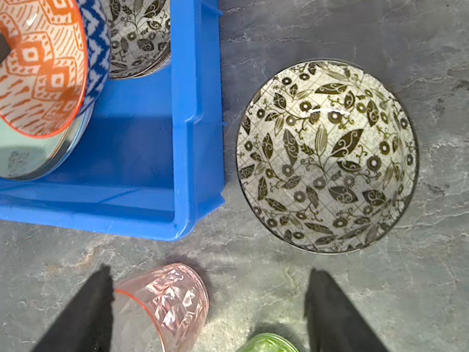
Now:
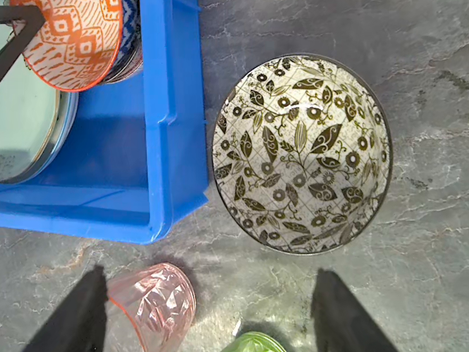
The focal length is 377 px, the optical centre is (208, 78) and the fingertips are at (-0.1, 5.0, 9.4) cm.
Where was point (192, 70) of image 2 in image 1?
[213, 73]
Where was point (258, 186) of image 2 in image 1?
[279, 187]
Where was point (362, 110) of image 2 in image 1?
[386, 116]
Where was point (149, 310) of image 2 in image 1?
[162, 310]
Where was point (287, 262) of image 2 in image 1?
[303, 264]
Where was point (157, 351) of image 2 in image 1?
[173, 351]
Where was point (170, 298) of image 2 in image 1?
[185, 298]
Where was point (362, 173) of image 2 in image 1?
[384, 177]
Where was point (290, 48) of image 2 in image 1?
[310, 54]
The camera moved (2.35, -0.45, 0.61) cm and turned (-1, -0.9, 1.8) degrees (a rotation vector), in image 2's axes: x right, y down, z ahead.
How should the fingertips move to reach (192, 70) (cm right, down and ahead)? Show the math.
Match in image 1: (213, 73)
Lens distortion: small
Corrected for the turn = (213, 73) rotated by (1, 0.9, -1.8) degrees = (219, 66)
Parallax in x = 219 - 192 = 27 px
Pixels from centre = 219 - 208 = 11 px
Depth = (focal length * move right - pixels from centre * move ahead) / parallax = (377 * 2.35 - 11 * 0.61) / 27 = (885.95 - 6.71) / 27 = 879.24 / 27 = 32.6 cm
Right of the camera = (x - centre x) * depth / focal length = (192 - 208) * 32.6 / 377 = -1.4 cm
Down from the camera = (y - centre y) * depth / focal length = (70 - 78) * 32.6 / 377 = -0.7 cm
From the fingertips = (right, down, depth) - fingertips = (-1.4, -0.7, 32.6) - (-0.1, 5.0, 9.4) = (-1.3, -5.7, 23.2) cm
Would closing now pinch that exact spot? no
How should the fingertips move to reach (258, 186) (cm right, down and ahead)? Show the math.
Match in image 1: (279, 187)
Lens distortion: small
Corrected for the turn = (279, 187) rotated by (1, 0.9, -1.8) degrees = (288, 178)
Parallax in x = 288 - 258 = 30 px
Pixels from centre = 288 - 208 = 80 px
Depth = (focal length * move right - pixels from centre * move ahead) / parallax = (377 * 2.35 - 80 * 0.61) / 30 = (885.95 - 48.8) / 30 = 837.15 / 30 = 27.9 cm
Right of the camera: about 3.7 cm
Down from the camera: about 7.5 cm
From the fingertips = (right, down, depth) - fingertips = (3.7, 7.5, 27.9) - (-0.1, 5.0, 9.4) = (3.8, 2.5, 18.5) cm
Would closing now pinch that exact spot? no
